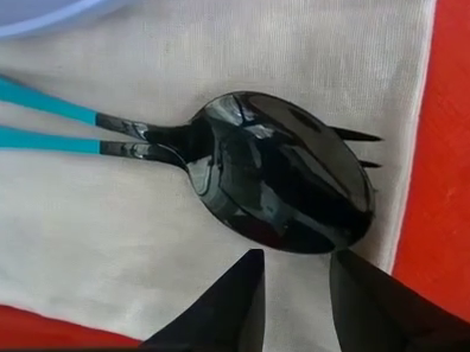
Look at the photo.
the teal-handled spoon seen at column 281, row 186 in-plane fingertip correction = Left: 0 centimetres, up: 2 centimetres
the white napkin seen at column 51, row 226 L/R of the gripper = Left
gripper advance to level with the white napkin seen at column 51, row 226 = 3 centimetres
